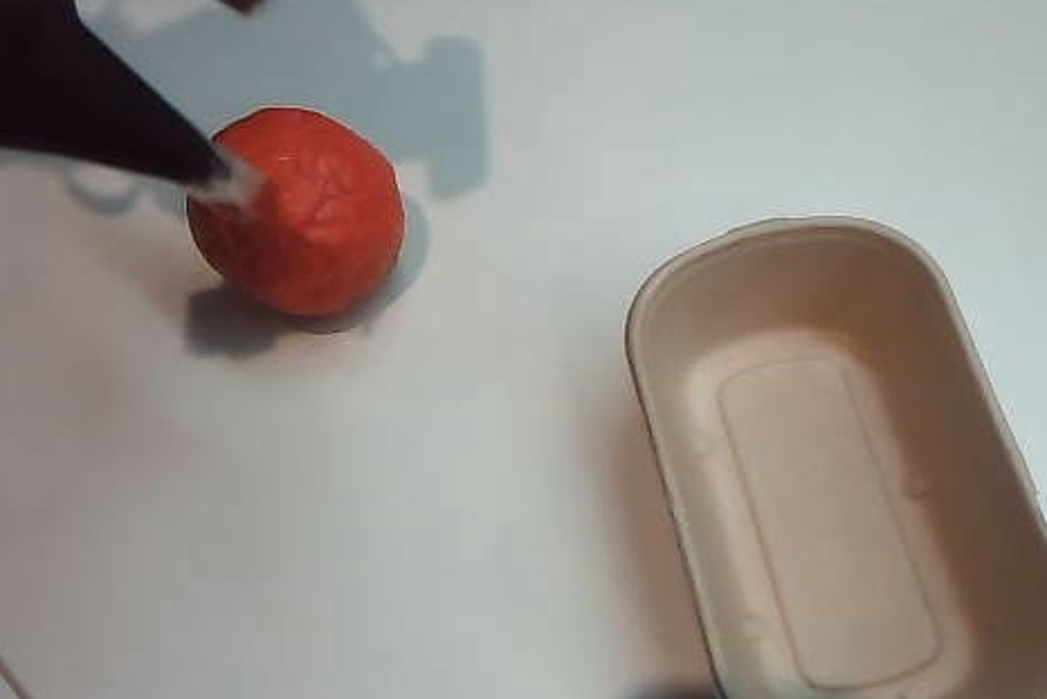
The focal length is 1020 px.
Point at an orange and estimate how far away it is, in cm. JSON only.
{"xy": [299, 210], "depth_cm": 35.2}
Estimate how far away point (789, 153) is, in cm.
44.1
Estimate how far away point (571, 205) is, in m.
0.432
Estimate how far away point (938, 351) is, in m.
0.356
